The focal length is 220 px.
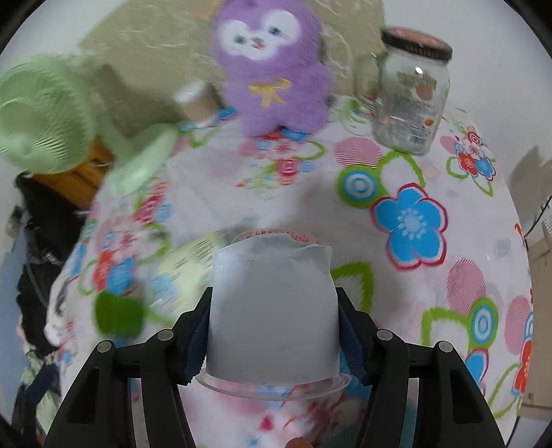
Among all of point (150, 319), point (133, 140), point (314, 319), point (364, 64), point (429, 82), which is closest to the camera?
point (314, 319)

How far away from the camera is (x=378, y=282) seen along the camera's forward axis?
0.555ft

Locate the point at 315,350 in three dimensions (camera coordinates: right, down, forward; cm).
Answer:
(1.8, 5.6, 8.5)

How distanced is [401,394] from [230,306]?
7.9cm

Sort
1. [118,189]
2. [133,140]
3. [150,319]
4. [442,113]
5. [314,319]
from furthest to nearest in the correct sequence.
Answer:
1. [133,140]
2. [118,189]
3. [150,319]
4. [442,113]
5. [314,319]

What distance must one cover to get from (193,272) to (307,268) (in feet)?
0.272

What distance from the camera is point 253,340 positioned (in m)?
0.084

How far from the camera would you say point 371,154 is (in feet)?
0.762

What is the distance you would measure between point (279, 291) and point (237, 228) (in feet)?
0.462

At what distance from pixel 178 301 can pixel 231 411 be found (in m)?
0.117

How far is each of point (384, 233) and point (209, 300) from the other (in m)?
0.162

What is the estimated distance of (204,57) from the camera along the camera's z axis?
262mm

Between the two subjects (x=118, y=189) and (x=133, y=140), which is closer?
(x=118, y=189)

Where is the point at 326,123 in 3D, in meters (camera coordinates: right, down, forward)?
(0.069, -0.137, 0.272)

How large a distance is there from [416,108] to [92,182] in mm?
811

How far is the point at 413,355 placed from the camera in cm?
6.2

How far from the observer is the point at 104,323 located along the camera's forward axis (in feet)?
0.559

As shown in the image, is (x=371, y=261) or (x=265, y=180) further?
(x=265, y=180)

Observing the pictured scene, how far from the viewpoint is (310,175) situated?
237mm

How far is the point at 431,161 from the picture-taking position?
0.689 ft

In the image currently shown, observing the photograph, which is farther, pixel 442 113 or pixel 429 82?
pixel 442 113

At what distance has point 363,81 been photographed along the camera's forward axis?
0.896 ft

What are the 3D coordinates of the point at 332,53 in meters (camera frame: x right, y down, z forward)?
(0.083, -0.253, 0.243)
